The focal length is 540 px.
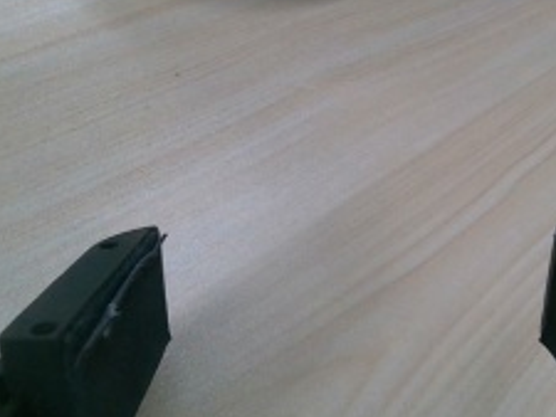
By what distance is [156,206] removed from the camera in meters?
0.140

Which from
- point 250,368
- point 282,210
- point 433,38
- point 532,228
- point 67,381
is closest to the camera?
point 67,381

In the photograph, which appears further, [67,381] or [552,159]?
[552,159]

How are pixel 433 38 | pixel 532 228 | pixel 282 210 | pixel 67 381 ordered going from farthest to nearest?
pixel 433 38 → pixel 532 228 → pixel 282 210 → pixel 67 381

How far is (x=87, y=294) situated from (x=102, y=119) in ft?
0.282

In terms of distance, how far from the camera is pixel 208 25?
0.173 meters

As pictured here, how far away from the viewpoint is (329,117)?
0.555 ft

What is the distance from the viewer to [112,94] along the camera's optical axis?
0.151 meters

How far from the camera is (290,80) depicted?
172mm

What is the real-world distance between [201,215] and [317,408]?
0.057 metres

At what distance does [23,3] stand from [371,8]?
0.115 metres

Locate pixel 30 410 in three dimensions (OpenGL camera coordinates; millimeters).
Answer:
(-29, -24, -64)

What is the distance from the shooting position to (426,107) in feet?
0.599

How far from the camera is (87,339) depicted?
68 mm

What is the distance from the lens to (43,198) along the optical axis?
13.3 centimetres

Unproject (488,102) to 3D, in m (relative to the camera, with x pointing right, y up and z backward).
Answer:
(0.077, 0.039, -0.192)

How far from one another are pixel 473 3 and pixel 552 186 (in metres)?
0.085

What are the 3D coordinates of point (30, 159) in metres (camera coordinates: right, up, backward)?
(-0.061, 0.012, -0.137)

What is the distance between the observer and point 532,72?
0.207 metres

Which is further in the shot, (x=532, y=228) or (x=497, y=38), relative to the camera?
(x=497, y=38)

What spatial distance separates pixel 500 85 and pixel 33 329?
18.5 centimetres

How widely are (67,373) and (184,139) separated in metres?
0.096

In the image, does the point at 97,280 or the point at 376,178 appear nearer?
the point at 97,280
